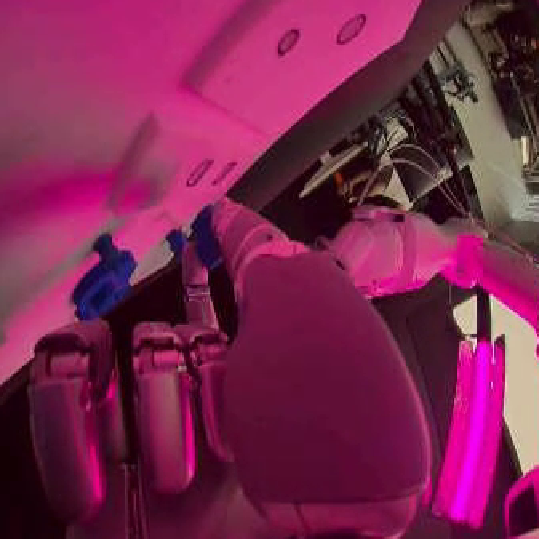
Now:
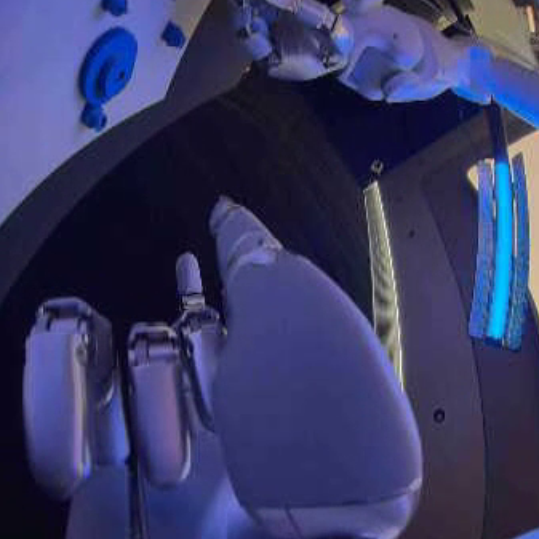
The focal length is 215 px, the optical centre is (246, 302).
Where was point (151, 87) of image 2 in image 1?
[151, 266]
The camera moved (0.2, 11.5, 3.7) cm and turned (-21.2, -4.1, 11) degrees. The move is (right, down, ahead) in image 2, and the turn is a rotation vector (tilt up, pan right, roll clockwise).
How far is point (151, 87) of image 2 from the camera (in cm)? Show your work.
In image 1: (151, 266)
Lens distortion: too large to triangulate
Estimated depth: about 20.9 cm
